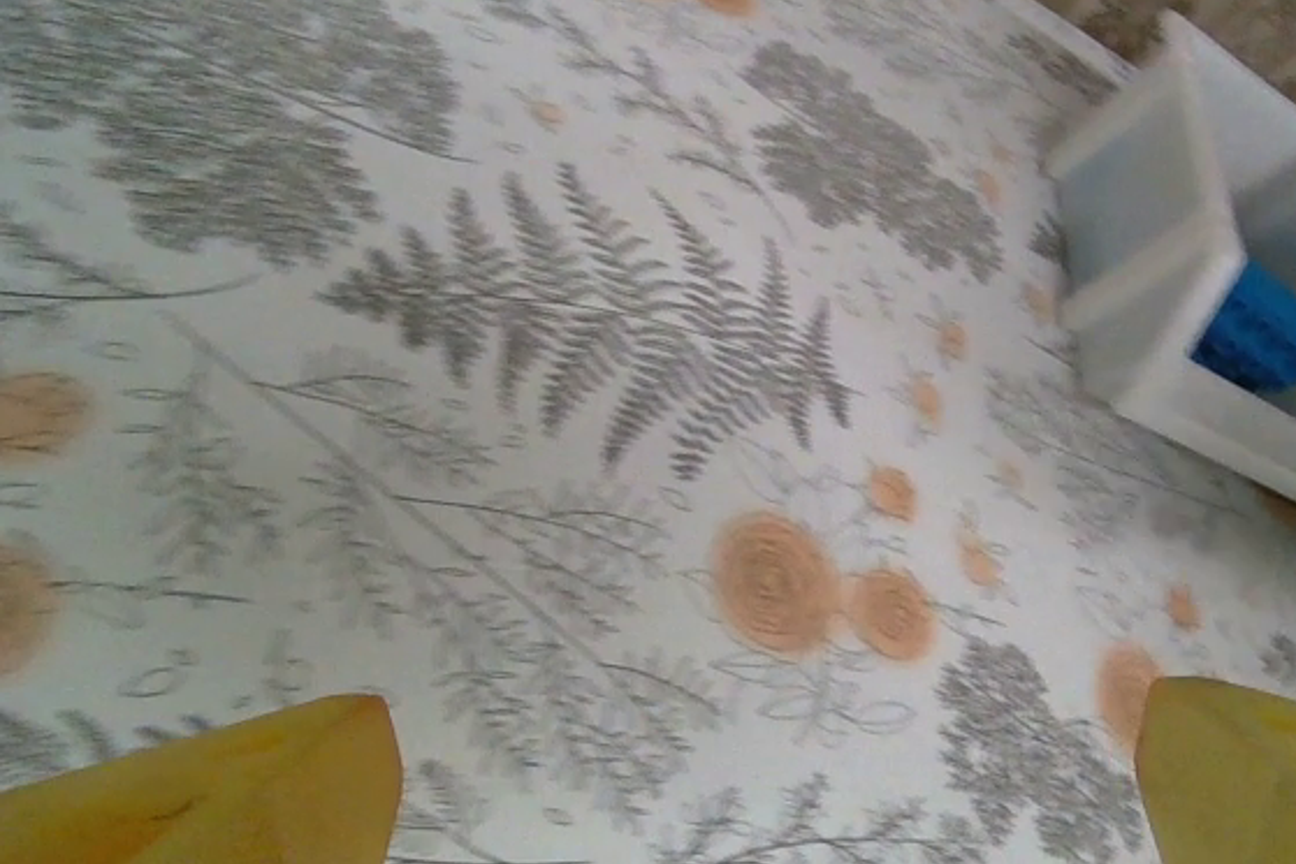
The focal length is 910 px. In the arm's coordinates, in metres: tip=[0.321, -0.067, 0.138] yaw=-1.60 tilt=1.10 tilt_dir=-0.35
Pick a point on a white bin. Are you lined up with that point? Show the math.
White bin: at (1197, 174)
Spot straight below the gripper: (453, 845)
Error right in the picture ≈ 0.218 m
Error up in the picture ≈ 0.228 m
Picture right, in the arm's axes = (cos(yaw), sin(yaw)) = (cos(-1.60), sin(-1.60)) = (-0.029, -1.000)
Picture up, in the arm's axes = (-sin(yaw), cos(yaw)) = (1.000, -0.029)
Move = error right × picture right + error up × picture up = 0.218 × (-0.029, -1.000) + 0.228 × (1.000, -0.029) = (0.222, -0.225) m
Target = tip + move = (0.321, -0.067) + (0.222, -0.225) = (0.543, -0.292) m
Length of the move = √(0.222² + (-0.225)²) = 0.316 m
Lined up (within 0.02 m)? 0.316 ≥ 0.02, so no
